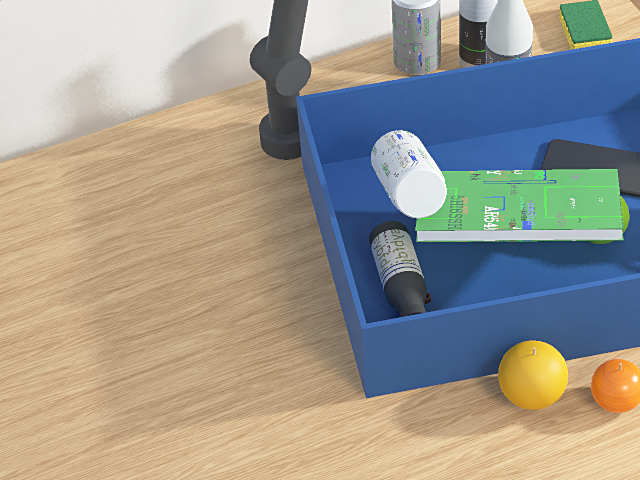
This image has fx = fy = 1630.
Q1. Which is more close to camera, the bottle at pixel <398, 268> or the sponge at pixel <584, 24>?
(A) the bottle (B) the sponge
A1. (A)

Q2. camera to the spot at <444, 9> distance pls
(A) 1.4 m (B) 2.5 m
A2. (B)

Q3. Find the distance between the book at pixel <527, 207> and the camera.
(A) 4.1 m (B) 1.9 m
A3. (B)

